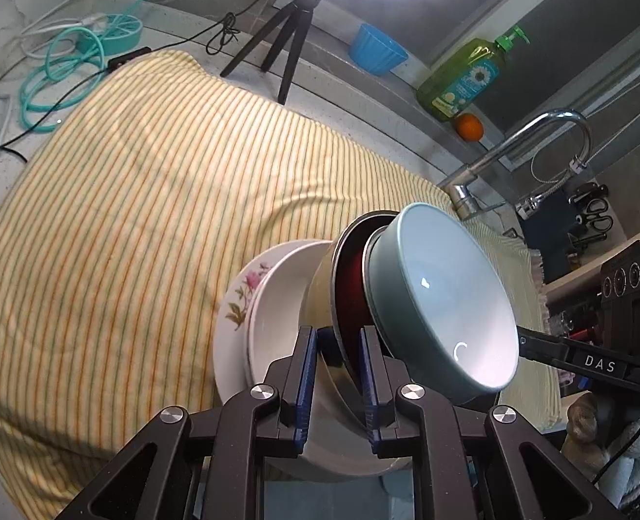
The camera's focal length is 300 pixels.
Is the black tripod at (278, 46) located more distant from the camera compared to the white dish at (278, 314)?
yes

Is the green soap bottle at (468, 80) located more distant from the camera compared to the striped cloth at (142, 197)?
yes

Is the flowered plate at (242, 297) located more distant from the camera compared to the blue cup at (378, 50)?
no

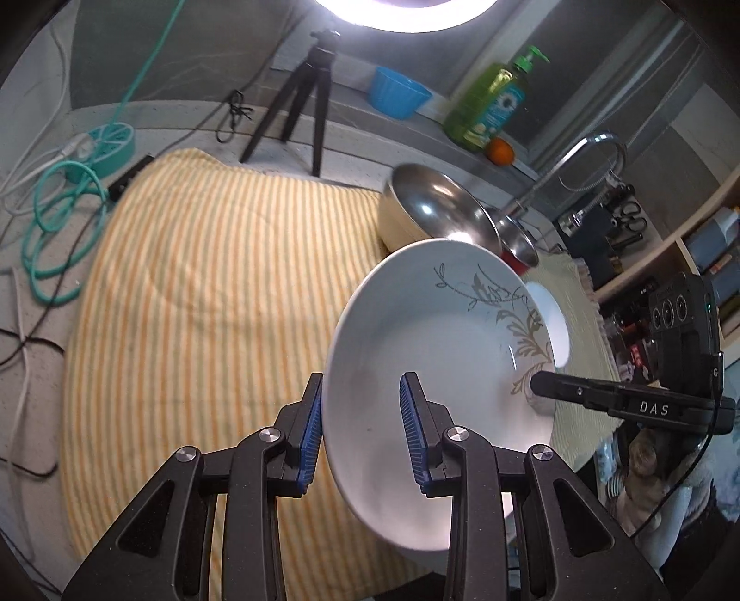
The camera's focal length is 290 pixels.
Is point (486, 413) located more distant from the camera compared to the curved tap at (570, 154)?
no

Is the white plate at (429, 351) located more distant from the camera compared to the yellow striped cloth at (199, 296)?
no

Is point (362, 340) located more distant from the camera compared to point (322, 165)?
no

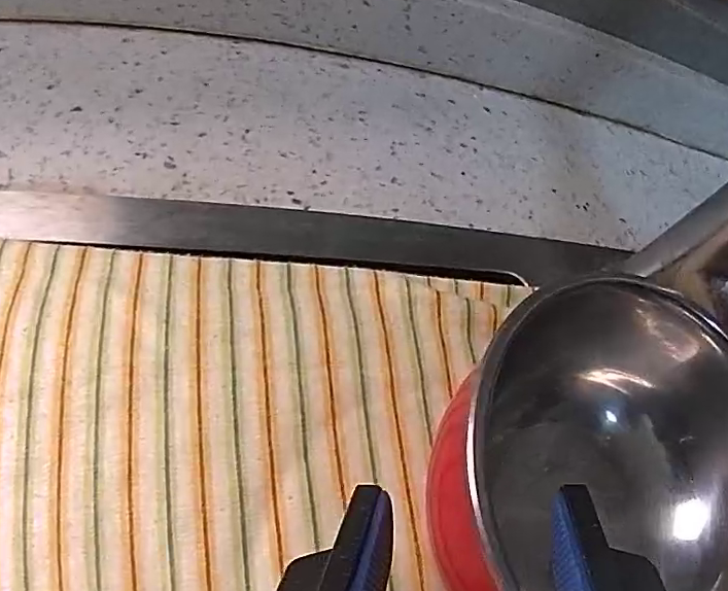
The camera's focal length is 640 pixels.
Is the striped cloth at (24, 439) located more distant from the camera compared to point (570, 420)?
no

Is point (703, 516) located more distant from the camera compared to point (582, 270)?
no

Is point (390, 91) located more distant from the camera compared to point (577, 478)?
yes

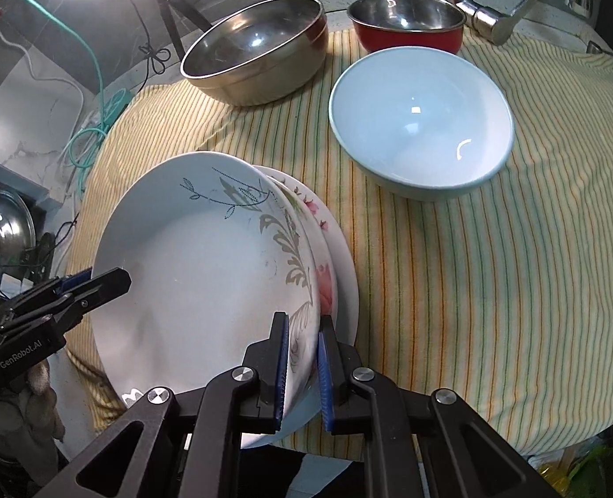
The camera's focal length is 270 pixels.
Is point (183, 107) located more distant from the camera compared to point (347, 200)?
yes

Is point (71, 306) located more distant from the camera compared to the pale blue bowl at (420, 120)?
no

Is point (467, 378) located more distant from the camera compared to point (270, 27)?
no

